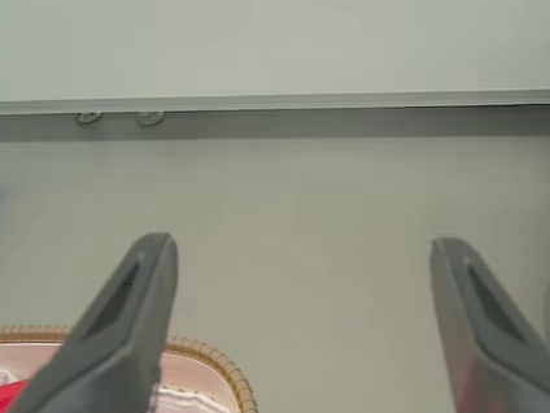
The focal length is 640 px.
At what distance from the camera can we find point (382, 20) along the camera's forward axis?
69.1 centimetres

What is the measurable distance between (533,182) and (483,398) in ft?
2.284

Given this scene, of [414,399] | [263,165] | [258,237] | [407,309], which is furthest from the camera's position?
[263,165]

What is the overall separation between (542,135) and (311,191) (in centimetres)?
29.7

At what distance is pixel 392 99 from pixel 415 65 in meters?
0.052

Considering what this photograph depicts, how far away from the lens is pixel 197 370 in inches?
17.37

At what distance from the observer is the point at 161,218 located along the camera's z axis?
749mm

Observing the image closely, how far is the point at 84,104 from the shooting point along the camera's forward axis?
815 mm

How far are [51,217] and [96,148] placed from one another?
5.29 inches

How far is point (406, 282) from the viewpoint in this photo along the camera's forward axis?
643 mm

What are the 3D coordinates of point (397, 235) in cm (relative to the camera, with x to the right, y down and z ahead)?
(13.4, 3.2, 69.2)

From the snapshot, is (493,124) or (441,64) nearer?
(441,64)

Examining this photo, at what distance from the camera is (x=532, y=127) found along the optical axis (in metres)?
0.798

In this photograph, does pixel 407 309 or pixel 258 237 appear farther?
pixel 258 237

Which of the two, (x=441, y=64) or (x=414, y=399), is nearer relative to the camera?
(x=414, y=399)

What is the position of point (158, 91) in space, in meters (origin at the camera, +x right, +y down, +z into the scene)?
(-0.143, -0.142, 0.788)

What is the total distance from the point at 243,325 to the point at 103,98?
359mm

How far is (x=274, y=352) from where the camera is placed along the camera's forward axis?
60.2cm

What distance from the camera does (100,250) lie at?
0.723 meters

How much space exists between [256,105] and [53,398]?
2.367 ft

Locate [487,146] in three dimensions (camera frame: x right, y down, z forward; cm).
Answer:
(26.1, -7.4, 78.1)

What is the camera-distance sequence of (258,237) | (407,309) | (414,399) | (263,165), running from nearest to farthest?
(414,399) < (407,309) < (258,237) < (263,165)

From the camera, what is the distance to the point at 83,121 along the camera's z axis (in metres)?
0.914
